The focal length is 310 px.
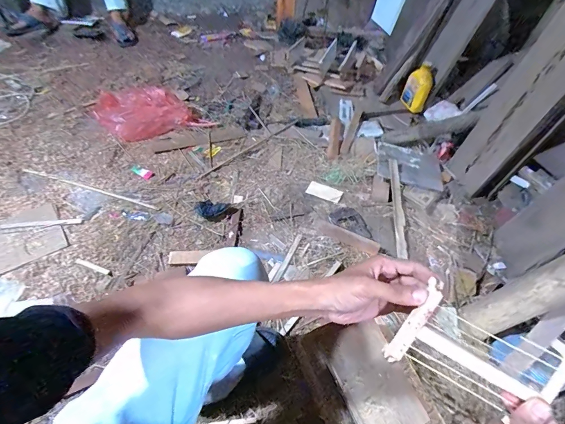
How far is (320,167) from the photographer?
1.17m

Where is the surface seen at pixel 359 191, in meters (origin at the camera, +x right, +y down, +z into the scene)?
(0.273, -0.072, 1.103)

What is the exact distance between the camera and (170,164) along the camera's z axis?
1141 mm

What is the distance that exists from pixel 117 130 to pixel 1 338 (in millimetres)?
1002

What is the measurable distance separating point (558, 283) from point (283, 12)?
1.78 meters

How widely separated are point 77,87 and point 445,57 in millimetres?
1506

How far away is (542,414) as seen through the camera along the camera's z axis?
0.28 metres

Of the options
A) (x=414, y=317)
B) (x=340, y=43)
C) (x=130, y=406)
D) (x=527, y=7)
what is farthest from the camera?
(x=340, y=43)

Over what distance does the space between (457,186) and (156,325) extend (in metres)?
1.10

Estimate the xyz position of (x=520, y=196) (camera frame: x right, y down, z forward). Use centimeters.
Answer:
(79.1, -5.2, 103.6)

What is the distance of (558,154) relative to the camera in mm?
970

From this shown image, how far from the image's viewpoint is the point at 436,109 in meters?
1.33

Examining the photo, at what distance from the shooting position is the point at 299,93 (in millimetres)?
1441

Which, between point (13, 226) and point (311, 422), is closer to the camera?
point (311, 422)

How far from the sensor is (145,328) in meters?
0.36

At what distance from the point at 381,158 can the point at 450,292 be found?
51.2 centimetres

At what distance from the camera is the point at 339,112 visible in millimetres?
1329

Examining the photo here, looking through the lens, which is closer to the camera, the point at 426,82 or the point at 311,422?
the point at 311,422

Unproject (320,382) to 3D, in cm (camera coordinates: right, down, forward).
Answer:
(8.7, 38.7, 70.6)

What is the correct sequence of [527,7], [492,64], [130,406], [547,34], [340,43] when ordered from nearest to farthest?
1. [130,406]
2. [547,34]
3. [527,7]
4. [492,64]
5. [340,43]

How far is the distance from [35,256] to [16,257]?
0.05m

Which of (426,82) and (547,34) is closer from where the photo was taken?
(547,34)

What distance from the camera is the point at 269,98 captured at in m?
1.42
